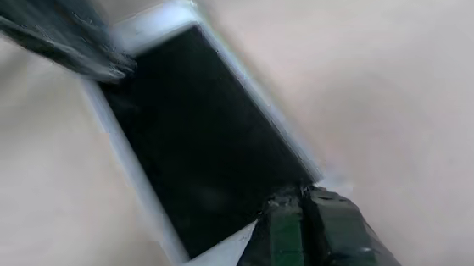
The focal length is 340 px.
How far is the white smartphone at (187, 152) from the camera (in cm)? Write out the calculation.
True size ≈ 5.7 cm
Edge pixels: (133, 185), (272, 103)
Size in the image = √((272 - 133)² + (185 - 103)²) = 161 px
Distance from the camera = focal length · true size / size in the image = 340 · 5.7 / 161 = 12.0 cm
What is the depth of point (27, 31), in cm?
9.9
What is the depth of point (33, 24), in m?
0.099
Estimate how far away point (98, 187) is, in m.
0.118
